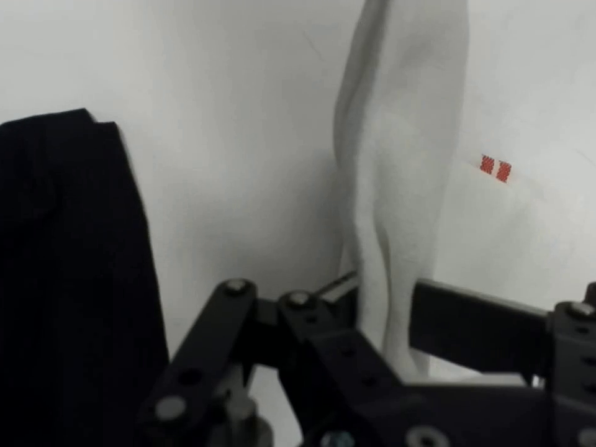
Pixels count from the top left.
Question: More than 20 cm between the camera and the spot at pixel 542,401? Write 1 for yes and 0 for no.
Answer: 0

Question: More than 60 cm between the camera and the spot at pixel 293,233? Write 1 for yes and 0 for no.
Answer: 0

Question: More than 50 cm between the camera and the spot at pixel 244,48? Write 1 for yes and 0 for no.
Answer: 0

